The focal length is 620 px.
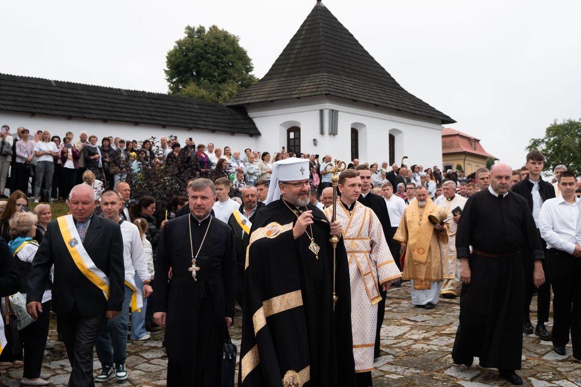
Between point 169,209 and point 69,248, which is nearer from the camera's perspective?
point 69,248

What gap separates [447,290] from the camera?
38.0 ft

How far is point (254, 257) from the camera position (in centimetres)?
471

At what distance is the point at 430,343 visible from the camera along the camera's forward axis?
7.82 metres

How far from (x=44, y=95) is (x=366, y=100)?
14689mm

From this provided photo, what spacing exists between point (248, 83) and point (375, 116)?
14595 millimetres

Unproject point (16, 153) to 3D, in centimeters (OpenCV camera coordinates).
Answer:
(-706, -103, 1603)

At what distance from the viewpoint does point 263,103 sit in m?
30.2

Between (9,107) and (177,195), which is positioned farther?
(9,107)

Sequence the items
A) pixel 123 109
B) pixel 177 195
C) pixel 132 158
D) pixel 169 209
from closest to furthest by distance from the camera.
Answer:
pixel 169 209 < pixel 177 195 < pixel 132 158 < pixel 123 109

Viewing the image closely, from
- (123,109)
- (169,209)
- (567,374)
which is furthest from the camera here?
(123,109)

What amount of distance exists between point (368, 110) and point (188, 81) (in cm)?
1663

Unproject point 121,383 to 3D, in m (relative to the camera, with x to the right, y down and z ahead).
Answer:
(-1.72, 1.94, 6.34)

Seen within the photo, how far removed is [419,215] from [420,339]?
298 centimetres

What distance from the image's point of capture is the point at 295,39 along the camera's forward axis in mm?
34719

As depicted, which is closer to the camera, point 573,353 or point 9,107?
point 573,353

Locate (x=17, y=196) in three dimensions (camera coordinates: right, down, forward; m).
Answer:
(-3.37, 0.04, 7.67)

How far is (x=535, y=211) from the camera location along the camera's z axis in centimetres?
894

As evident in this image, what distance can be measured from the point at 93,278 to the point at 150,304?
3589 mm

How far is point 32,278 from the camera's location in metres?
5.38

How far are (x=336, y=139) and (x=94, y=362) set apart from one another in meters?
22.6

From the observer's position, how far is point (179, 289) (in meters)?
5.35

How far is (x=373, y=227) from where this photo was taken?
654 cm
